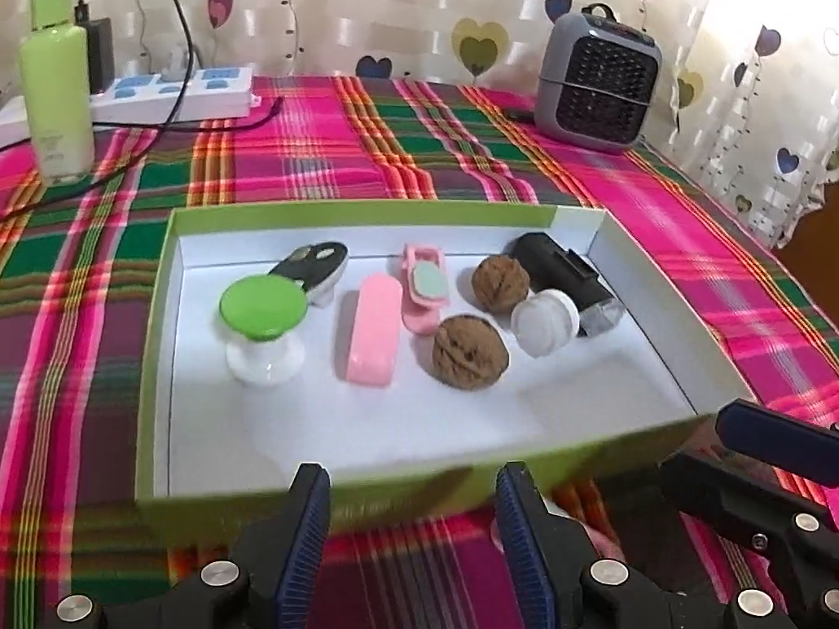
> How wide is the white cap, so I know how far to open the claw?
31 millimetres
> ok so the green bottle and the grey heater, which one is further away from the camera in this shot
The grey heater
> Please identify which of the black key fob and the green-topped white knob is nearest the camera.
The green-topped white knob
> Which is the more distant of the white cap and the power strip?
The power strip
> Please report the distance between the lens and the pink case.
189 millimetres
